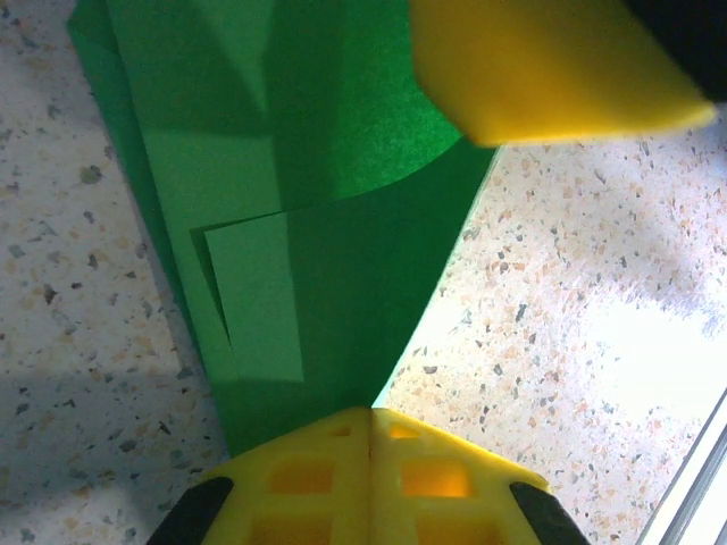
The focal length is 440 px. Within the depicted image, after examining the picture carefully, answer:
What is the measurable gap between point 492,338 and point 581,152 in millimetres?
67

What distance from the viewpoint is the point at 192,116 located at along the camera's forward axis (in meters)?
0.086

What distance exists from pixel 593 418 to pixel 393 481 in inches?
4.19

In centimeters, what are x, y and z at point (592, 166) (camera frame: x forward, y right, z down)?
(14.1, 7.4, -3.4)

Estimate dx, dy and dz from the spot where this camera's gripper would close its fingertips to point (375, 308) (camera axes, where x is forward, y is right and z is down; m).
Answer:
(0.011, 0.002, -0.026)

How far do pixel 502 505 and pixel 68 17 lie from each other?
10.8 cm

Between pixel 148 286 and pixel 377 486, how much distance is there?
0.187ft

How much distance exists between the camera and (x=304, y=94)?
9.5cm

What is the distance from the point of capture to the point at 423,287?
111 millimetres

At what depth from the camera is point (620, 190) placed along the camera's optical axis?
0.147 m

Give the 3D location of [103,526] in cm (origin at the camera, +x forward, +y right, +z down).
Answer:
(8.3, -4.9, 4.8)

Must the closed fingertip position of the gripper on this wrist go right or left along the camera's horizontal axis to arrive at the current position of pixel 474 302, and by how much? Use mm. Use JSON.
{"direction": "right", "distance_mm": 29}

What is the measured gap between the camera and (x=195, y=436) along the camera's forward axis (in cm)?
9.0

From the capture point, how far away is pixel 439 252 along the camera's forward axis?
0.373ft

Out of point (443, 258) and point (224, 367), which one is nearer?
point (224, 367)

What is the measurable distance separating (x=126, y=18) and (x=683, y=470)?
221mm

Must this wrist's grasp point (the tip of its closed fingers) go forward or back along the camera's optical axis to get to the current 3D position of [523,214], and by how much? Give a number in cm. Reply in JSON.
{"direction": "forward", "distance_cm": 3.5}

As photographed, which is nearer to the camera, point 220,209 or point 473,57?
point 473,57

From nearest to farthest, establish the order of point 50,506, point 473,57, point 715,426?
point 473,57, point 50,506, point 715,426

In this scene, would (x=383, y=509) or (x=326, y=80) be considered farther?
(x=326, y=80)

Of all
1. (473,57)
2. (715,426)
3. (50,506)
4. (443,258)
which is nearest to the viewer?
(473,57)

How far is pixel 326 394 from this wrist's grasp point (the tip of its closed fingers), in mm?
13

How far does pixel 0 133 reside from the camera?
76 millimetres

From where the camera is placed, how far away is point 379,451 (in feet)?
0.235

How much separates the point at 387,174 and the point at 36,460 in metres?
0.090

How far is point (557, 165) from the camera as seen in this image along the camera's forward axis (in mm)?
134

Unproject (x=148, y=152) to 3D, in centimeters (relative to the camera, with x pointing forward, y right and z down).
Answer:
(8.3, -4.1, -2.3)
